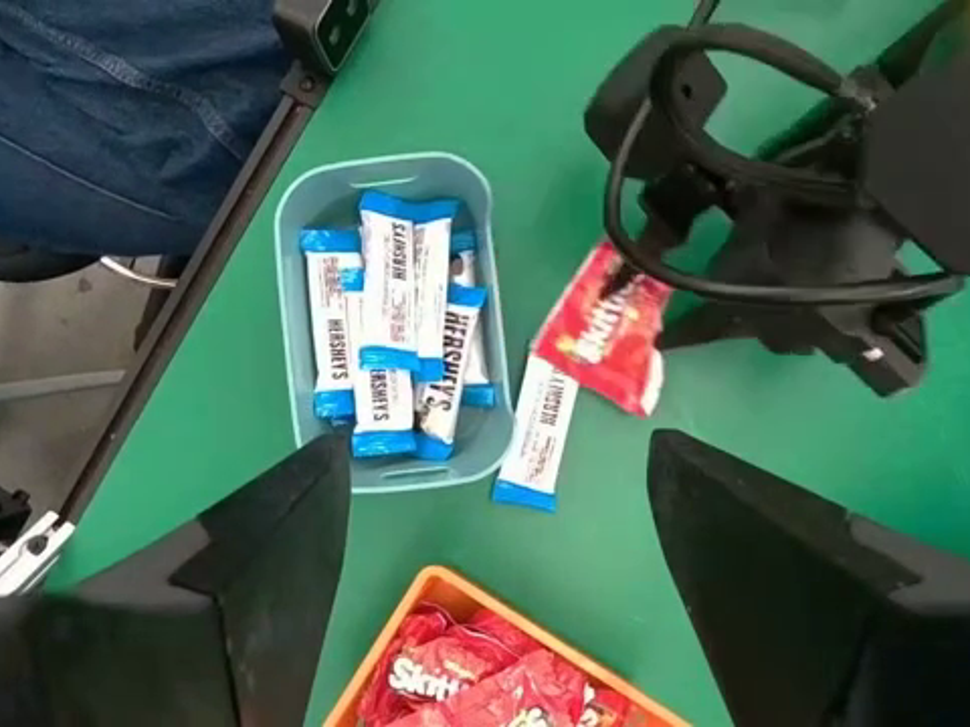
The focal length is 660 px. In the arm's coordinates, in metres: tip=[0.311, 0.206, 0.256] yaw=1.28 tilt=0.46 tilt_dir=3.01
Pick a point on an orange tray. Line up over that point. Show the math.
Orange tray: at (445, 604)
Going straight down, the gripper lands at: (486, 442)
Gap right in the picture: about -0.022 m
Gap up in the picture: about -0.086 m
Picture right, in the arm's axes = (cos(yaw), sin(yaw)) = (cos(1.28), sin(1.28)) = (0.287, 0.958)
Picture up, in the arm's axes = (-sin(yaw), cos(yaw)) = (-0.958, 0.287)
Move = gap right * picture right + gap up * picture up = -0.022 * (0.287, 0.958) + (-0.086) * (-0.958, 0.287) = (0.076, -0.046) m
Target = tip + move = (0.311, 0.206) + (0.076, -0.046) = (0.387, 0.160) m
Distance to move = sqrt(0.076^2 + (-0.046)^2) = 0.089 m
Lined up already (within 0.02 m)? 0.089 >= 0.02, so no
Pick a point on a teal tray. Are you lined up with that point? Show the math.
Teal tray: at (386, 166)
Going straight down, the gripper lands at: (486, 442)
Gap right in the picture: about -0.047 m
Gap up in the picture: about 0.132 m
Picture right, in the arm's axes = (cos(yaw), sin(yaw)) = (cos(1.28), sin(1.28)) = (0.287, 0.958)
Picture up, in the arm's axes = (-sin(yaw), cos(yaw)) = (-0.958, 0.287)
Move = gap right * picture right + gap up * picture up = -0.047 * (0.287, 0.958) + 0.132 * (-0.958, 0.287) = (-0.140, -0.007) m
Target = tip + move = (0.311, 0.206) + (-0.140, -0.007) = (0.171, 0.199) m
Distance to move = sqrt((-0.140)^2 + (-0.007)^2) = 0.140 m
Lined up (within 0.02 m)? 0.140 >= 0.02, so no
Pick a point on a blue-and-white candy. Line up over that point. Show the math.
Blue-and-white candy: at (534, 429)
Going straight down, the gripper lands at: (486, 442)
Gap right in the picture: about 0.025 m
Gap up in the picture: about 0.006 m
Picture right, in the arm's axes = (cos(yaw), sin(yaw)) = (cos(1.28), sin(1.28)) = (0.287, 0.958)
Picture up, in the arm's axes = (-sin(yaw), cos(yaw)) = (-0.958, 0.287)
Move = gap right * picture right + gap up * picture up = 0.025 * (0.287, 0.958) + 0.006 * (-0.958, 0.287) = (0.001, 0.026) m
Target = tip + move = (0.311, 0.206) + (0.001, 0.026) = (0.312, 0.232) m
Distance to move = sqrt(0.001^2 + 0.026^2) = 0.026 m
Lined up already (within 0.02 m)? 0.026 >= 0.02, so no
